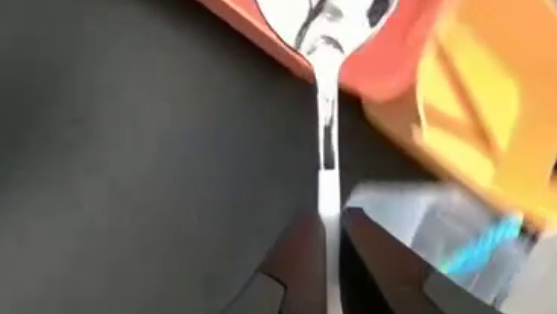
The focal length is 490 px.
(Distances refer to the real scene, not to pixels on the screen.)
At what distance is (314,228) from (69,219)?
237mm

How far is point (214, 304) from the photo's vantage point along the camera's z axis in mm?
341

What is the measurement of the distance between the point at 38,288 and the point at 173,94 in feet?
0.46

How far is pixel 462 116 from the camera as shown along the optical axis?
436 millimetres

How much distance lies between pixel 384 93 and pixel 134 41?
15.4 cm

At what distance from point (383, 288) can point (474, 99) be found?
41.2cm

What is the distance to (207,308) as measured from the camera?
0.34m

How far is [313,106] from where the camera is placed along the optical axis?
0.36m

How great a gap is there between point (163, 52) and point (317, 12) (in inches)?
8.61

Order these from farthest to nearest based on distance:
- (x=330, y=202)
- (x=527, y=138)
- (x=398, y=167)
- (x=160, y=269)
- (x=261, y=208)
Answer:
1. (x=527, y=138)
2. (x=398, y=167)
3. (x=261, y=208)
4. (x=160, y=269)
5. (x=330, y=202)

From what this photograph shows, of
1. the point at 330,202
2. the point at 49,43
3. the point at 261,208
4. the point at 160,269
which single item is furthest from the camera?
the point at 261,208

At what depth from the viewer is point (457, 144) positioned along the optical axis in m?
0.44

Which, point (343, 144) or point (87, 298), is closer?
point (87, 298)

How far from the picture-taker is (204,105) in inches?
12.76

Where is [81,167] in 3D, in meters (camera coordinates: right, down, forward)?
(-0.116, 0.006, 0.289)

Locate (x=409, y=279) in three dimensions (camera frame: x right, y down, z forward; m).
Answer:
(0.019, 0.018, 0.071)

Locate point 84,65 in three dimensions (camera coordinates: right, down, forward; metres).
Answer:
(-0.113, -0.053, 0.285)

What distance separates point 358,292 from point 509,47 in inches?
15.87

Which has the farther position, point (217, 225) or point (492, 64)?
point (492, 64)

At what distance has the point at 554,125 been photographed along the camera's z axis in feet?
1.45

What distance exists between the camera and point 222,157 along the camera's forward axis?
334 millimetres

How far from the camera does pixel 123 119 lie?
29.9 cm

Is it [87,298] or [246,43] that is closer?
[87,298]
